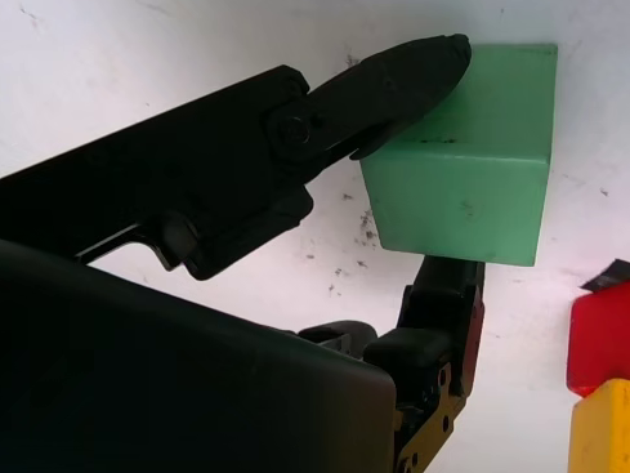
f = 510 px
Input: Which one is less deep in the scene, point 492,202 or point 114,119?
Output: Point 492,202
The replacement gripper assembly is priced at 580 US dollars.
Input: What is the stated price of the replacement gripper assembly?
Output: 580 US dollars
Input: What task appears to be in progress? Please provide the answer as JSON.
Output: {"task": "grasping a green block with a gripper"}
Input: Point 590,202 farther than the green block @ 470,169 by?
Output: 6.5 centimeters
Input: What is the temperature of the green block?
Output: The temperature of the green block cannot be determined from the photo.
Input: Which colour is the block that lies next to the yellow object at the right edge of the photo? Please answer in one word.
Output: Red
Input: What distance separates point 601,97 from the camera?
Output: 15.0 centimeters
